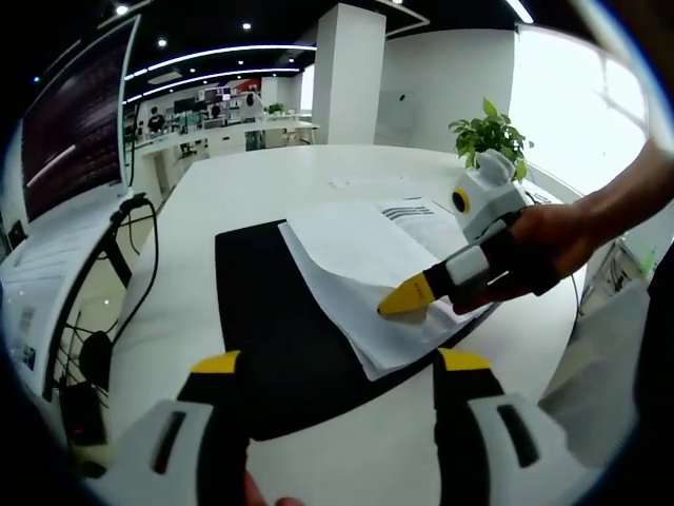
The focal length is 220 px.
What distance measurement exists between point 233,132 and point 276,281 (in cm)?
225.3

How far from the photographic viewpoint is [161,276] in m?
0.249

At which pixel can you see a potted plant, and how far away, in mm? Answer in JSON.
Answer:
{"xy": [490, 131], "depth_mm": 681}

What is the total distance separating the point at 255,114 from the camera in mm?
3429

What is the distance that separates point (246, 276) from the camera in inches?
10.58

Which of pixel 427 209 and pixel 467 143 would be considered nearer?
pixel 427 209

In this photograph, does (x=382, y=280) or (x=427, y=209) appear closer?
(x=382, y=280)

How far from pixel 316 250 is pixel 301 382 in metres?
0.191

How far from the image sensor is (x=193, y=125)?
12.594 ft

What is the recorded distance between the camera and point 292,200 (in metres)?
0.457

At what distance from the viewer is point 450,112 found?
214.5 cm

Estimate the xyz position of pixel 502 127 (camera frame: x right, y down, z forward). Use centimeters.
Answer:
(69.0, -53.5, 63.2)

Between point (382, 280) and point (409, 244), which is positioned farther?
point (409, 244)

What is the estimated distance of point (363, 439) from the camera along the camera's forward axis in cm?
13.2

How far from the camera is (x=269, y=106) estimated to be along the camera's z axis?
449.8cm

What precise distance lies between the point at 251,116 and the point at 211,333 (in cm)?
450.3

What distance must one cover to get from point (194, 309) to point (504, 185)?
1.185ft

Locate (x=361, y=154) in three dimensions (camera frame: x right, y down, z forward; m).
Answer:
(0.095, -0.428, 0.891)

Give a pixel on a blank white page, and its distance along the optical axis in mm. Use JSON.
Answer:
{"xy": [348, 254], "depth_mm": 314}
